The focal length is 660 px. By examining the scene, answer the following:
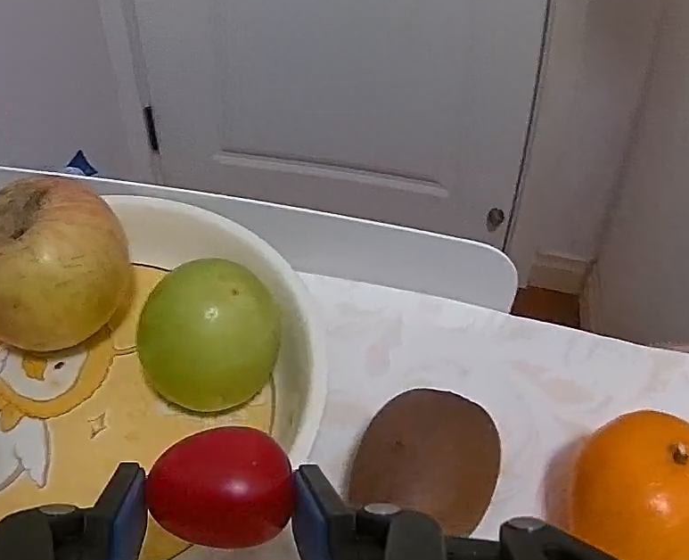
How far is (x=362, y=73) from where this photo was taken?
3.905 feet

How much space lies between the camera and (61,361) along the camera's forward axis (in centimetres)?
26.4

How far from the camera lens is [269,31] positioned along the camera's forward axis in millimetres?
1165

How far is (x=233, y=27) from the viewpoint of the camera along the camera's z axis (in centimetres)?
117.5

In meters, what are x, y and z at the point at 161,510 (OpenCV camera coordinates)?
(-0.037, 0.048, 0.129)

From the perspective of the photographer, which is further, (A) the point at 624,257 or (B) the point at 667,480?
(A) the point at 624,257

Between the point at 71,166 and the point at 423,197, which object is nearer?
the point at 71,166

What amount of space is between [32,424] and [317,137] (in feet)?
3.69

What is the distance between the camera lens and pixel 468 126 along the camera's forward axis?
3.979 feet

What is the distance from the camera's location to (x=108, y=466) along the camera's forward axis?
0.755ft

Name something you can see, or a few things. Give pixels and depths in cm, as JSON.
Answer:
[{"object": "brown kiwi", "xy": [429, 466], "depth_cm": 21.1}, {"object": "red tomato", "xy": [221, 499], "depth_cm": 12.5}, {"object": "white tablecloth", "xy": [562, 364], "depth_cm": 28.3}, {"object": "apple", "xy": [47, 275], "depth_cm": 22.8}]

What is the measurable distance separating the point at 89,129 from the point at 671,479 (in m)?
1.27

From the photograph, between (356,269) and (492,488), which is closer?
(492,488)

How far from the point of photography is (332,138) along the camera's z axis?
4.287 feet

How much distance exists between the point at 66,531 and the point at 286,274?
18.3cm

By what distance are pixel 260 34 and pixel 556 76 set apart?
54.1cm

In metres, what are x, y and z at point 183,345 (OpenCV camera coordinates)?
(-0.056, 0.023, 0.225)

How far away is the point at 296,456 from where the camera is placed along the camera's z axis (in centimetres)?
20.7
